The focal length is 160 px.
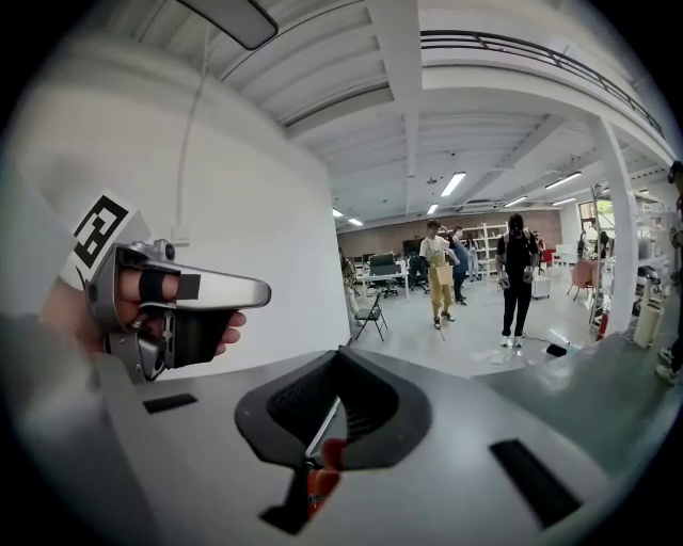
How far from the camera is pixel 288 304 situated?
1289 millimetres

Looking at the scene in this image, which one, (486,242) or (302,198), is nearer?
(302,198)

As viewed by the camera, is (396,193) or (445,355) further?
(396,193)

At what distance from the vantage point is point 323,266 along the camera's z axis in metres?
1.942

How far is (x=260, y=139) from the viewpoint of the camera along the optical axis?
3.467 feet

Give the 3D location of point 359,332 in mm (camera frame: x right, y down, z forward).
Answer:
(294, 1114, 2762)

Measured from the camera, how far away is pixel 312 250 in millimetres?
1720

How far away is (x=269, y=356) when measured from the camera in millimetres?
1008

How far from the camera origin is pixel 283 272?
1270mm

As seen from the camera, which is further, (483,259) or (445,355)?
(483,259)

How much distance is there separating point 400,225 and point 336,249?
3.124 m

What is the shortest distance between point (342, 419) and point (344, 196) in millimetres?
4038

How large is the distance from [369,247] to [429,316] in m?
2.660

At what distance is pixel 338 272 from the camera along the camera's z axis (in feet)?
7.739

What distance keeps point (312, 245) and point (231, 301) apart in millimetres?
1657

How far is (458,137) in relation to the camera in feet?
5.272

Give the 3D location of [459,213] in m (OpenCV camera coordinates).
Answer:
(3.866, -1.861, 4.503)

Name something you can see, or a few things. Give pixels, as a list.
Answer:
- red vacuum [321,471]
- thin white rod [323,429]
